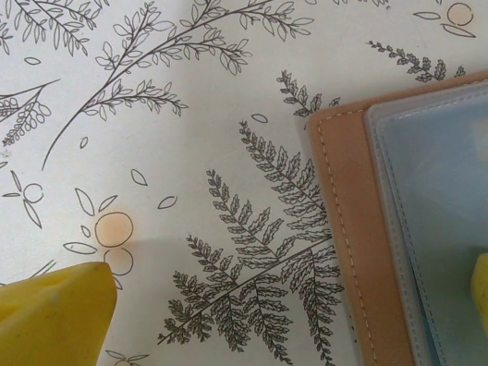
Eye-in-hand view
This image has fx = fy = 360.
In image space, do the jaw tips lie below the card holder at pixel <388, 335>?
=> No.
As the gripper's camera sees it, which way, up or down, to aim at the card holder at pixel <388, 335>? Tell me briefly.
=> Down, as the camera sees it.
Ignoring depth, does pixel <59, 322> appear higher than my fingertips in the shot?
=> No.
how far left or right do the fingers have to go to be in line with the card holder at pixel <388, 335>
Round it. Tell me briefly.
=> It's 1 inch right.
